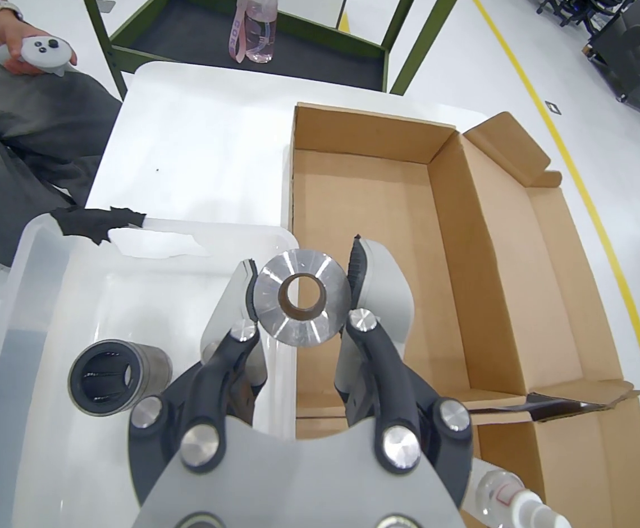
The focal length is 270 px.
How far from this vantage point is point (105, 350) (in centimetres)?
18.3

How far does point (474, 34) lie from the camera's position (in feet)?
6.200

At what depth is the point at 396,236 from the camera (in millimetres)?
341

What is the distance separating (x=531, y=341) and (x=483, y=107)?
1788mm

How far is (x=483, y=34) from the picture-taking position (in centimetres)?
192.9

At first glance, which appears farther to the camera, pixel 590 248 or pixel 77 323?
pixel 590 248

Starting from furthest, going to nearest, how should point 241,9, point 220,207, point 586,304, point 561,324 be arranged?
1. point 241,9
2. point 586,304
3. point 561,324
4. point 220,207

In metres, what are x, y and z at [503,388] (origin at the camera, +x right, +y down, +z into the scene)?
(0.177, 0.120, 0.253)

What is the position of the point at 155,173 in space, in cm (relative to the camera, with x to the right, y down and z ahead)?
(-20.0, -11.0, 31.4)

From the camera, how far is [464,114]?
18.19 inches

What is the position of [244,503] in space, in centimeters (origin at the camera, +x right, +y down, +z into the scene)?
(-1.4, 4.6, 4.9)

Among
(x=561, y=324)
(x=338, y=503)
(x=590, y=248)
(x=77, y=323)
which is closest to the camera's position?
(x=338, y=503)

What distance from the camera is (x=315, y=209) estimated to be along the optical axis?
1.090 feet

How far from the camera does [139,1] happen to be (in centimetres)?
127.8

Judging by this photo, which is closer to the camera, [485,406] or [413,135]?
[485,406]

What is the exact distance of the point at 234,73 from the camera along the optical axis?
0.392 meters

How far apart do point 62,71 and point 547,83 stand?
9.197ft

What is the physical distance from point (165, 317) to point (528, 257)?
42.8cm

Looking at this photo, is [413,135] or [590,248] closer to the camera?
[413,135]

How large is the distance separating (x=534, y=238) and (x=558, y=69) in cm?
284.6

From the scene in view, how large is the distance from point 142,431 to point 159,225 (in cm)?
16.8

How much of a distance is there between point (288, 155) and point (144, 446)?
0.353 m

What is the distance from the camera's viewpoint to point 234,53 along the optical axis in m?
0.659
